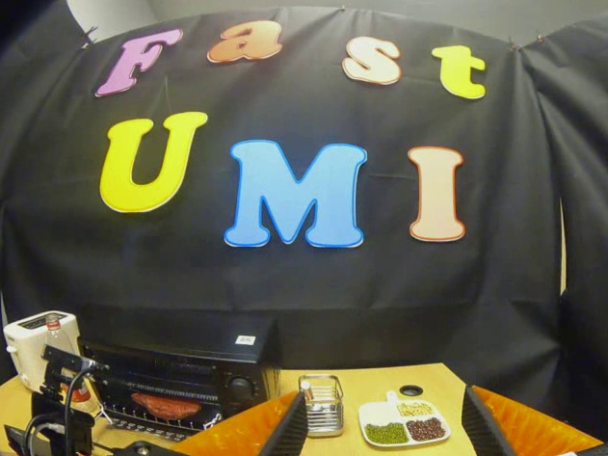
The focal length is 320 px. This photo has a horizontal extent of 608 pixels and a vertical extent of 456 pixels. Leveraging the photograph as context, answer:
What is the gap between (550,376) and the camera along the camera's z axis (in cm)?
59.0

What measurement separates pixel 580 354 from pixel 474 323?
1.153 feet

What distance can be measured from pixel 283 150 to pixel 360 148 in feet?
0.635

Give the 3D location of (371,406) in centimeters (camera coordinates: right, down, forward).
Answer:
(10.8, 37.2, 47.1)

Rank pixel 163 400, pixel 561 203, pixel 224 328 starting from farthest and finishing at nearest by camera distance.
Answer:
pixel 561 203 > pixel 224 328 > pixel 163 400

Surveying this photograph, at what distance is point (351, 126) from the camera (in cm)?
76.3

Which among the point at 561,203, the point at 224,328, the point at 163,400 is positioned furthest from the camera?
the point at 561,203

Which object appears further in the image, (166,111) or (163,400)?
(166,111)

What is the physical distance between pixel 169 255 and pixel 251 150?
1.196 feet

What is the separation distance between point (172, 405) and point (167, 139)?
0.713 m

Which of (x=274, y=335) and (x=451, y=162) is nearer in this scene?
(x=274, y=335)

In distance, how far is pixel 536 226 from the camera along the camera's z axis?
68.2cm

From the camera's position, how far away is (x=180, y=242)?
754mm

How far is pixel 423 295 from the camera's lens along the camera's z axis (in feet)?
2.358

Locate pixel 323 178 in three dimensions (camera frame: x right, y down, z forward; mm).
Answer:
(44, -137, 751)

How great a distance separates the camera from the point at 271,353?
0.502 metres

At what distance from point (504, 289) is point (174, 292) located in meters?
0.893

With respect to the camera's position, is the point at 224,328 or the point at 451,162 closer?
the point at 224,328

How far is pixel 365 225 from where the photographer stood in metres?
0.740

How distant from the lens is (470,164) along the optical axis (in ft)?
2.452

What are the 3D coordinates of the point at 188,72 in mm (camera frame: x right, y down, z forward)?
(-383, -537, 787)

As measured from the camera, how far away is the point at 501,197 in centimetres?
73.0

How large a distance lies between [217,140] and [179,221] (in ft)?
0.820
